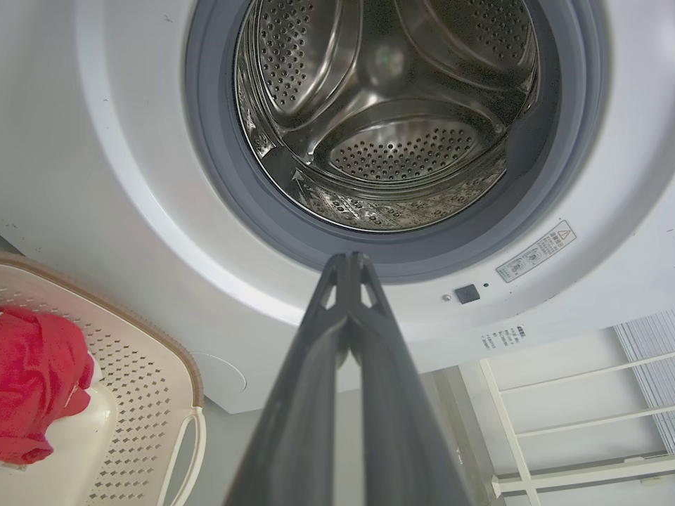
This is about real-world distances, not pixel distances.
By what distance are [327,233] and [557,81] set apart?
27.1 cm

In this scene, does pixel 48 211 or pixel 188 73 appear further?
pixel 48 211

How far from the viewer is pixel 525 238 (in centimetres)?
32.5

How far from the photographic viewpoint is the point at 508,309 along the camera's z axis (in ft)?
1.221

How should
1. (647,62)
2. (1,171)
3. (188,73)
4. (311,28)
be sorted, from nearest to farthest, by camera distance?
1. (647,62)
2. (188,73)
3. (1,171)
4. (311,28)

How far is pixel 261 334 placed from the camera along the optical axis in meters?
0.450

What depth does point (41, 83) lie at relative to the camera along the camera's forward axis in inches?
11.74

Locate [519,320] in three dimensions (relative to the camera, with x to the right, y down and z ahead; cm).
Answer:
(19.6, 7.3, 36.3)

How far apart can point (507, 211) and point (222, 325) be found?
361mm

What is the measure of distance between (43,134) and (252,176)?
0.196 metres

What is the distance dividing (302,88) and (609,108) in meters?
0.577

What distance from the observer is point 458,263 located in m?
0.351

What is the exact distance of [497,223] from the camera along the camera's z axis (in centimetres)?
32.6

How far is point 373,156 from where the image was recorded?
771 mm

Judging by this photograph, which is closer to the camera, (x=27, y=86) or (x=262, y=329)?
(x=27, y=86)

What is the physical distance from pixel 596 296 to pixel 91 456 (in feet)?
2.019

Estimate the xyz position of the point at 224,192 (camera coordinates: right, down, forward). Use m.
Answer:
(-0.115, -0.062, 0.358)

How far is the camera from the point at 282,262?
40.0 centimetres

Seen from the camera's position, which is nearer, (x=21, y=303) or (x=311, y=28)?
(x=21, y=303)

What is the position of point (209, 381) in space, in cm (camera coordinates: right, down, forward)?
(-19.6, 19.9, 54.7)

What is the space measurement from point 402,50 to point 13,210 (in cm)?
64.6

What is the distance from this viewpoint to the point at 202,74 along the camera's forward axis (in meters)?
0.291

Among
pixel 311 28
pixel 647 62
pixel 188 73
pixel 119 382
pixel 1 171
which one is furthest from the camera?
pixel 311 28
